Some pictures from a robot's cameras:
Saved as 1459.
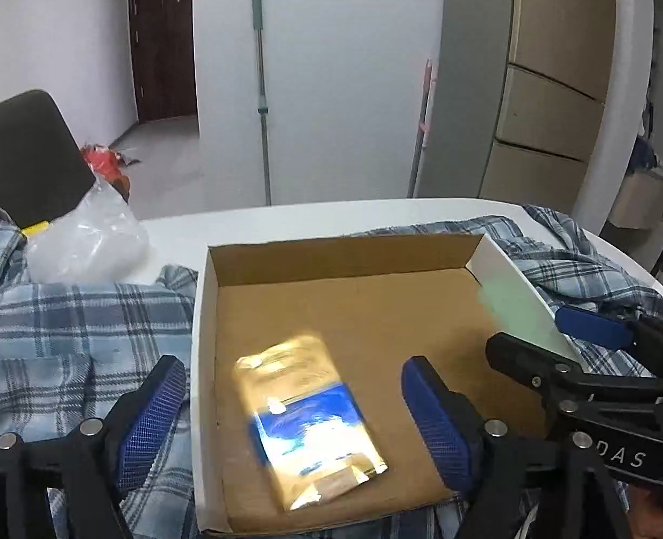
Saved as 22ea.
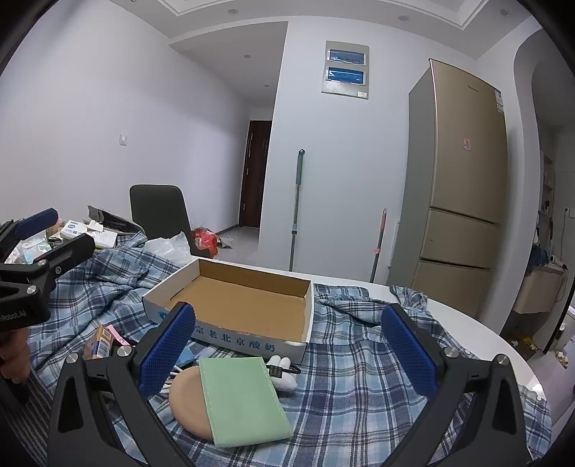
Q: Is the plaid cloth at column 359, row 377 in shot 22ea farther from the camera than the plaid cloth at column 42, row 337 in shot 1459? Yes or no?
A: Yes
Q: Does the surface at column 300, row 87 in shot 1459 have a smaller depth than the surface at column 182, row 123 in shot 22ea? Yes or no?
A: Yes
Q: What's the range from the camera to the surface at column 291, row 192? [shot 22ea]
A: 1474 mm
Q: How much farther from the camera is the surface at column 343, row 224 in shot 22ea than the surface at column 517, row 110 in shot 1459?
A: 636 mm
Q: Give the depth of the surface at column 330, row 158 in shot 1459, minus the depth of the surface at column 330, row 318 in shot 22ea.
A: 959 mm
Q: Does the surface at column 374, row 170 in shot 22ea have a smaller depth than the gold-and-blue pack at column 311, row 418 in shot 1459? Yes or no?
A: No
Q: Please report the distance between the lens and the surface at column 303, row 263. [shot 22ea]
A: 1550 mm
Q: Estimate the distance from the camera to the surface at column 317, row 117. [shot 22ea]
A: 1335 mm
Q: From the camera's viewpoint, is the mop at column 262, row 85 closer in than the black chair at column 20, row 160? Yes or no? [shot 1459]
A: No
